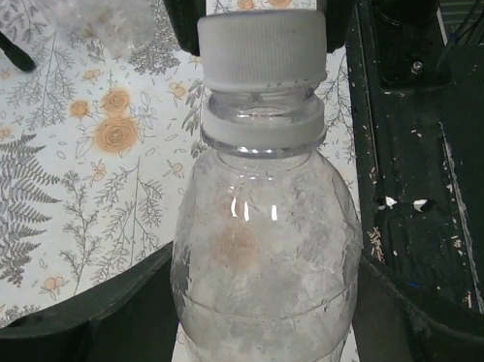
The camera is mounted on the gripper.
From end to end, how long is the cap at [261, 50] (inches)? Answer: 1 in
